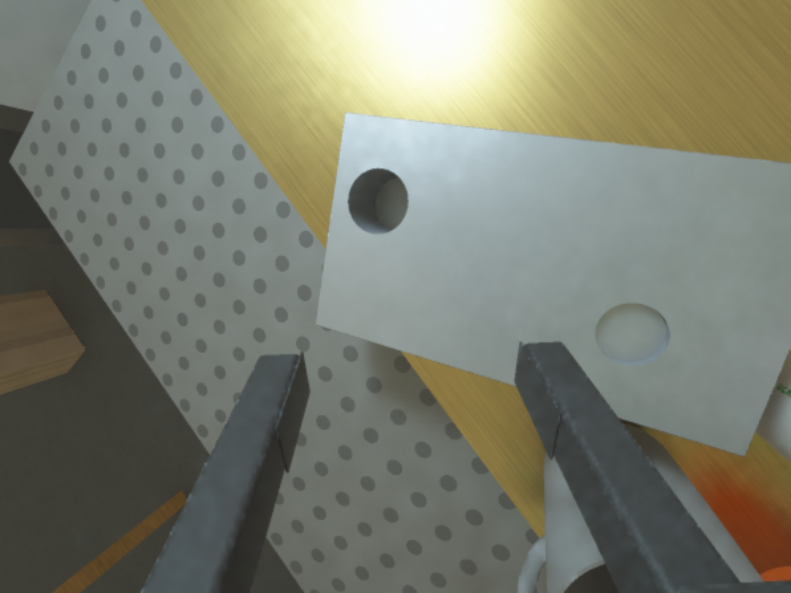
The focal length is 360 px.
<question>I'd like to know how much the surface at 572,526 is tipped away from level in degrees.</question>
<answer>Approx. 88°.</answer>
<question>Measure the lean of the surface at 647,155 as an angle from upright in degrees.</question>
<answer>Approx. 90°.</answer>
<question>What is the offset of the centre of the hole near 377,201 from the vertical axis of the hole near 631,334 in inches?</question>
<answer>Approx. 5 inches.</answer>
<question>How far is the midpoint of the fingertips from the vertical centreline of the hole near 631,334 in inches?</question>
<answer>Approx. 3 inches.</answer>
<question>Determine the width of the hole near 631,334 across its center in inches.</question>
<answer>Approx. 1 inch.</answer>
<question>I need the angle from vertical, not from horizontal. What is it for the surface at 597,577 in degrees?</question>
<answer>Approx. 2°.</answer>
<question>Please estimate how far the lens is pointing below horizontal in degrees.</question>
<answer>Approx. 68°.</answer>
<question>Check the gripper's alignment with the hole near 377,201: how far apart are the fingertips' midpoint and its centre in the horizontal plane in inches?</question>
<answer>Approx. 3 inches.</answer>
